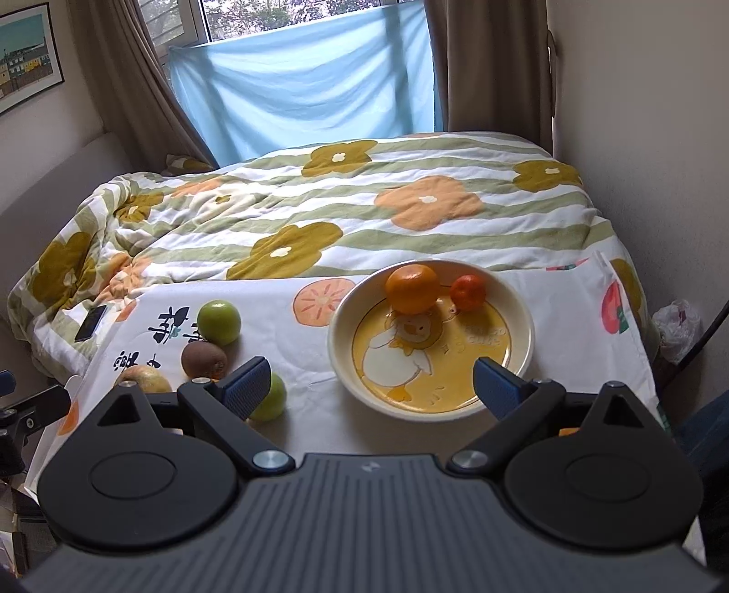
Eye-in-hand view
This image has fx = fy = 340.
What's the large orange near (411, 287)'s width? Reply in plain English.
Maybe 5.8 cm.
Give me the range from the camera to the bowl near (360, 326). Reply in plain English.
About 36.9 cm from the camera.
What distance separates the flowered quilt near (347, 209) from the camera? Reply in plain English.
Close to 92.9 cm.
